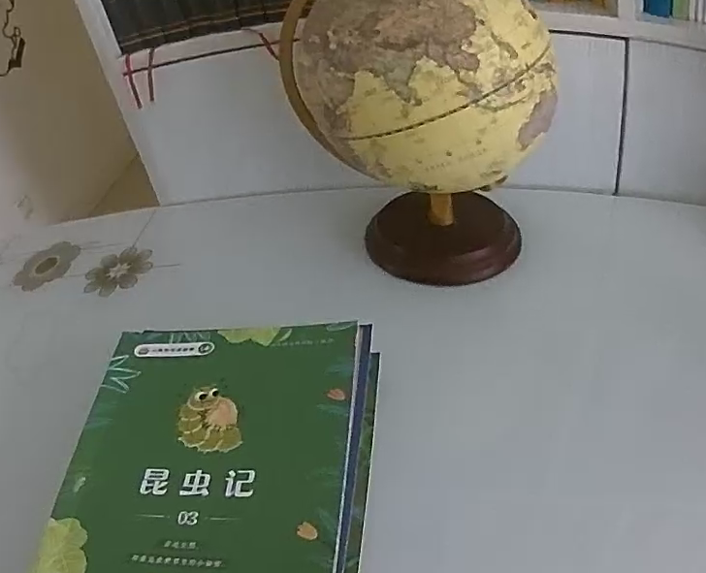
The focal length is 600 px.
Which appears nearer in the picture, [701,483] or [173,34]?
[701,483]

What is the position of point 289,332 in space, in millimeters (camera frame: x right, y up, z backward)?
(-41, -29, -380)

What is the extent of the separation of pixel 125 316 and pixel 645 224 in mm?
505

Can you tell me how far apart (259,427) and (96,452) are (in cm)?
10.0

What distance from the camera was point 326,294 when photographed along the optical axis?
50.3 cm

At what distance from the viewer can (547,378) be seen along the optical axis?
0.405 m

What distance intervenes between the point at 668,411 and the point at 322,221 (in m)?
0.360

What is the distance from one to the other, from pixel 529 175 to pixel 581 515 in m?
0.375

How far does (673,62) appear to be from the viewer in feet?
1.598

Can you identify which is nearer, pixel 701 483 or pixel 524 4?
pixel 701 483

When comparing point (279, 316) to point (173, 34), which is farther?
point (173, 34)

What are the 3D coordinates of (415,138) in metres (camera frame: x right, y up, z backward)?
(0.042, 0.098, -0.383)

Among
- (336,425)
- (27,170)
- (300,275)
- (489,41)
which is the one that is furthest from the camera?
(27,170)

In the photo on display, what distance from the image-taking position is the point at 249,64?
1.809 ft

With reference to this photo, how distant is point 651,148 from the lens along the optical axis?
551 mm

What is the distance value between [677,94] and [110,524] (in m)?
0.602

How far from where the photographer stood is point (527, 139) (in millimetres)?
397

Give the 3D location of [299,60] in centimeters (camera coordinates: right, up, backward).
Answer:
(-3.2, 16.7, -41.3)

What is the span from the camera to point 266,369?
357 millimetres

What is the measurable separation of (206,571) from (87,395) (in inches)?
9.66

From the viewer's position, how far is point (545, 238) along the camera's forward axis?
1.750 feet

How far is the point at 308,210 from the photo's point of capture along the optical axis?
610mm

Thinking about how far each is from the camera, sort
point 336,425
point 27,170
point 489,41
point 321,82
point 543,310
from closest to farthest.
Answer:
point 336,425
point 489,41
point 321,82
point 543,310
point 27,170
